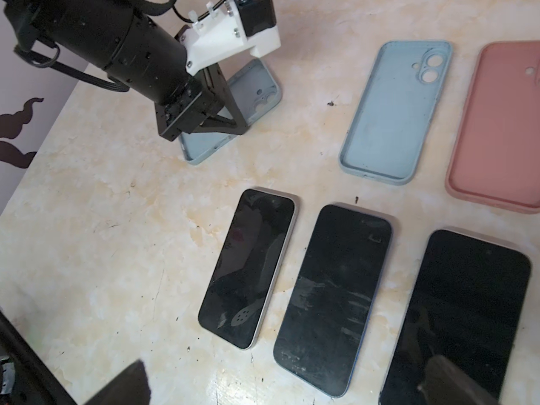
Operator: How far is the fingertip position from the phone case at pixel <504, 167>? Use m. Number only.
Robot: 0.248
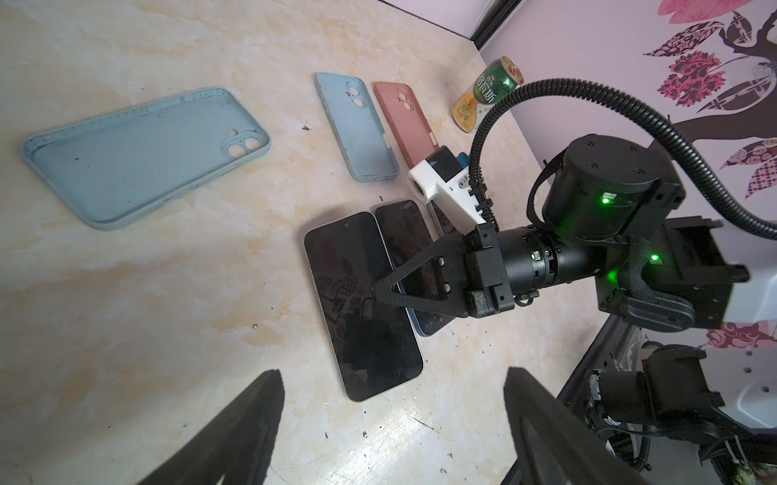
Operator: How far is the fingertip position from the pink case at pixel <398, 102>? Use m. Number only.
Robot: 0.410
